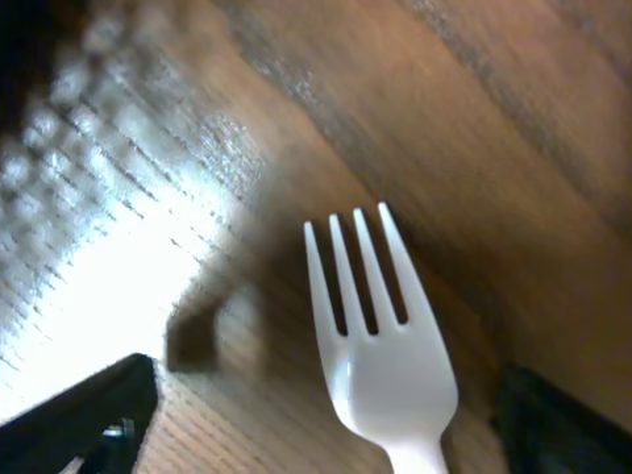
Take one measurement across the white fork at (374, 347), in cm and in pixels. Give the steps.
True size: about 2.8 cm
Edges: (321, 362), (439, 330)
Size in pixels = sqrt((439 - 321)^2 + (362 - 330)^2) = 122 px
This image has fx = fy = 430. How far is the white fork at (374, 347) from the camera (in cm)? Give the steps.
Distance from the camera = focal length * true size / size in pixels = 430 * 2.8 / 122 = 9.9 cm
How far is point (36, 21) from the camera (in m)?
0.080
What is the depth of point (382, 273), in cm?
9.1
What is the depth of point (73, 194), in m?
0.093
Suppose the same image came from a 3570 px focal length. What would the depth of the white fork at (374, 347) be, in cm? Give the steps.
Distance from the camera = focal length * true size / size in pixels = 3570 * 2.8 / 122 = 81.9 cm
